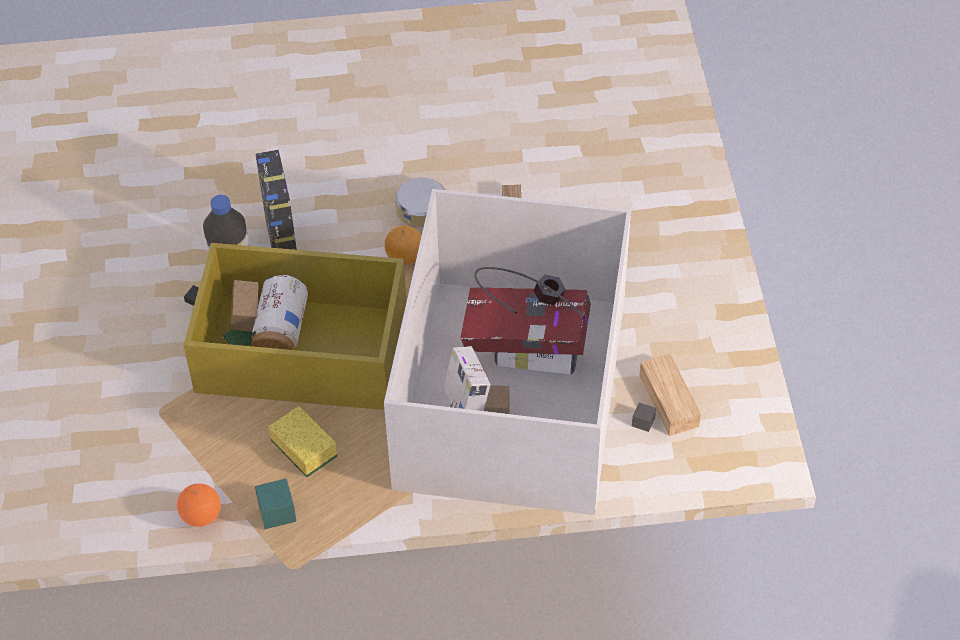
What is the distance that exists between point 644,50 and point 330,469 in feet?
3.337

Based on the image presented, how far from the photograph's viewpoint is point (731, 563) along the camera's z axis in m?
3.568

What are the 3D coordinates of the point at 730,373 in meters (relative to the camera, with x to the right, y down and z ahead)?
(0.384, 0.082, 2.917)

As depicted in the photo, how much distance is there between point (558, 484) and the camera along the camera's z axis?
2.714 m

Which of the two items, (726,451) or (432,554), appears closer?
(726,451)

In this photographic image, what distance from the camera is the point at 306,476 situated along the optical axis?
2807mm

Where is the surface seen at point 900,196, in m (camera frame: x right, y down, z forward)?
(0.912, -0.268, 4.128)

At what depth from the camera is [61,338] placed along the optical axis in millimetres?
2976

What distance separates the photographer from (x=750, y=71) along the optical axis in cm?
437.0

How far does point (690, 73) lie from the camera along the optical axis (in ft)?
10.885

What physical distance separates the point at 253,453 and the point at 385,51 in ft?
2.856

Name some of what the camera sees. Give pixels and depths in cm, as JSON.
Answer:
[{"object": "box", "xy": [276, 200], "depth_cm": 292.6}, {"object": "jar", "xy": [280, 313], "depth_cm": 286.6}]

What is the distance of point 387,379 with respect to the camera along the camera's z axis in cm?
284.3

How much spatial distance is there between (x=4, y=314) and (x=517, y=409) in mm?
831

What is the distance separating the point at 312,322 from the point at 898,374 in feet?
4.585

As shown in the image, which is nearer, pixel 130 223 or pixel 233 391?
pixel 233 391

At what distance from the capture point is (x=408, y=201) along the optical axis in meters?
3.096

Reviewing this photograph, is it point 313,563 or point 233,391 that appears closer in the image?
point 233,391
